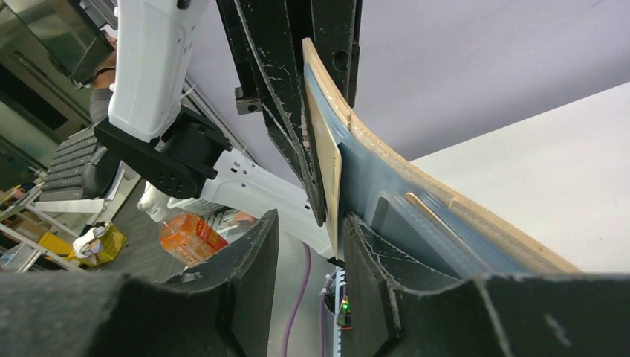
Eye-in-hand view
Measured in 3D, the distance from the blue panel seen at 416,193 to the surface at 119,248 is 369.8 centimeters.
Measured in 3D, the distance from the surface at 116,306 to the surface at 437,334 is 4.0 centimeters.
Measured in 3D, the distance from the surface at 301,227 to the surface at 128,145 is 22.3 centimeters.
Measured in 3D, the distance from the surface at 348,58 to the surface at 576,52 is 62.8 centimeters.
